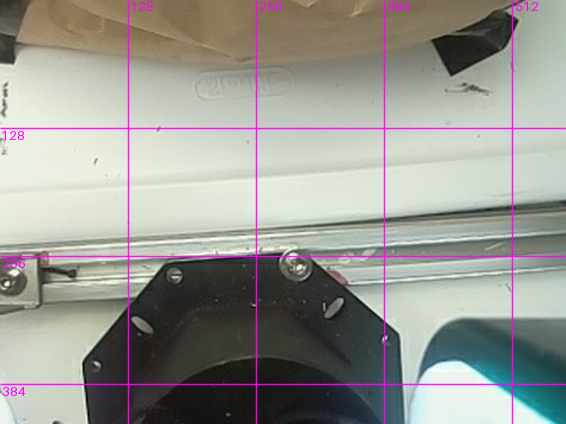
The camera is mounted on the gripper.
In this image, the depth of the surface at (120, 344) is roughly 279 millimeters.
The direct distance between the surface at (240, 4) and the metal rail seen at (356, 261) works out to 170 millimeters.
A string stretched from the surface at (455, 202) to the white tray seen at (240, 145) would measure 117 millimeters.
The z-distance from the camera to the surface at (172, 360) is 233 millimeters.
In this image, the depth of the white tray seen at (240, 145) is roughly 289 millimeters.
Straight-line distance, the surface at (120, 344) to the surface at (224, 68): 152 millimeters.
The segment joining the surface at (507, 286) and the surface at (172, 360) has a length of 188 millimeters.
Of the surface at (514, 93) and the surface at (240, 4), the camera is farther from the surface at (514, 93).
